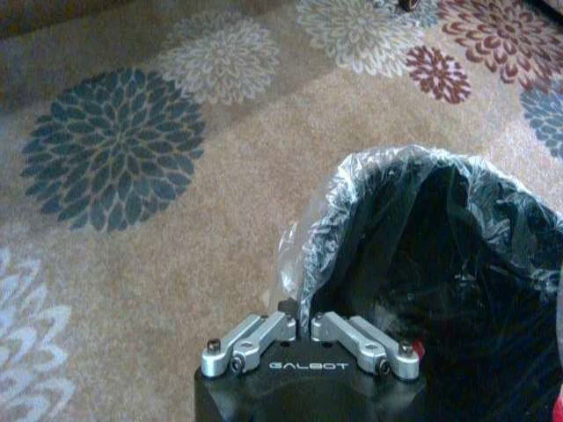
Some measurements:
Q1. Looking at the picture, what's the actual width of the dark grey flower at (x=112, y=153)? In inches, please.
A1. About 13.7 inches.

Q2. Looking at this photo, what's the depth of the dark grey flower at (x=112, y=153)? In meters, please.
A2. About 0.616 meters.

